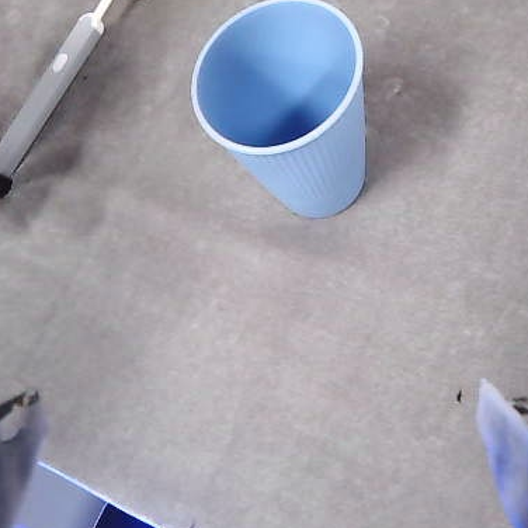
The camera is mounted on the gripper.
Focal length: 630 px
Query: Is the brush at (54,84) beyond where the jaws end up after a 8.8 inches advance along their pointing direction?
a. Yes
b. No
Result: a. Yes
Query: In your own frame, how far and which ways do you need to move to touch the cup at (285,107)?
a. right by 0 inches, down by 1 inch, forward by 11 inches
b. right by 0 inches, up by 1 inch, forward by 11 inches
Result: b. right by 0 inches, up by 1 inch, forward by 11 inches
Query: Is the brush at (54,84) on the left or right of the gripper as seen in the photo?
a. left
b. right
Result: a. left
